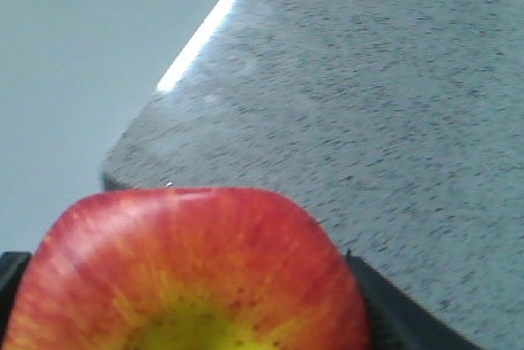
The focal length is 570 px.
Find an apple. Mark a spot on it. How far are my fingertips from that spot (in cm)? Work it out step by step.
Where the fingertips would meet: pixel (186, 293), depth ≈ 12.0 cm
Apple: pixel (184, 275), depth ≈ 9.2 cm
Forward = object depth - fingertip depth = 9.2 - 12.0 = -2.8 cm
Right of the fingertips ≈ 0.0 cm
Down from the fingertips ≈ -1.0 cm
Distance = √(forward² + right² + down²) = √((-2.8)² + 0.0² + (-1.0)²) = 3.0 cm
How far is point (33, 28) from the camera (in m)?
1.652
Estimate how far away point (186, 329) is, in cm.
9.2
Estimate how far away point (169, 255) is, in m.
0.093
